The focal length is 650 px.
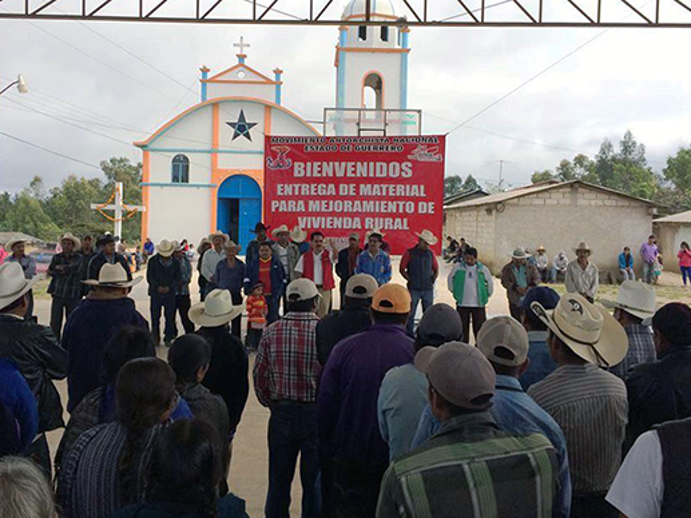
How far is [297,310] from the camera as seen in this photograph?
4.15 metres

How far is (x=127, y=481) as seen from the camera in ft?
7.46

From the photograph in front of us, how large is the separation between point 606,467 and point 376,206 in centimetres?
830

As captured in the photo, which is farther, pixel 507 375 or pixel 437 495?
pixel 507 375

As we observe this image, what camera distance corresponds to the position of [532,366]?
4035mm

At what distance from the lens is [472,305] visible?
938 centimetres

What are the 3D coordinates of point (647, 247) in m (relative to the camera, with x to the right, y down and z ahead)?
(10.50, -0.40, 22.86)

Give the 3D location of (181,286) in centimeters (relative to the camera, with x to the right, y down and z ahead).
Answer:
(-247, 41, 965)

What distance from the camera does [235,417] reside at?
4.00m

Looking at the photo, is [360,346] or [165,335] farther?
[165,335]

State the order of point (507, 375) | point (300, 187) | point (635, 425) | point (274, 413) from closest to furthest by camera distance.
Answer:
point (507, 375) → point (635, 425) → point (274, 413) → point (300, 187)

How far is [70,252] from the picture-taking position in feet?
28.8

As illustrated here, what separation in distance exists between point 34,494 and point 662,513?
1803 mm

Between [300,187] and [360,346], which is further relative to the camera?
[300,187]

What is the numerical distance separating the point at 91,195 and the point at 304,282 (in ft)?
184

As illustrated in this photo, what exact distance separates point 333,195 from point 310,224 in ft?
2.09

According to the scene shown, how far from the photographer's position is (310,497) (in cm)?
405

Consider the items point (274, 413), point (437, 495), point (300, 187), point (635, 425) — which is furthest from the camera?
point (300, 187)

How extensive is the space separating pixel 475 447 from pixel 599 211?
972 inches

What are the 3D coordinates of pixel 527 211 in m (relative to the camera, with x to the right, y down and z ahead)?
(6.95, -1.82, 25.00)

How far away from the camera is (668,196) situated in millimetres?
54266

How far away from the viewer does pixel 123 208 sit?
96.4 feet

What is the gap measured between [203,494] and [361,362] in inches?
61.1
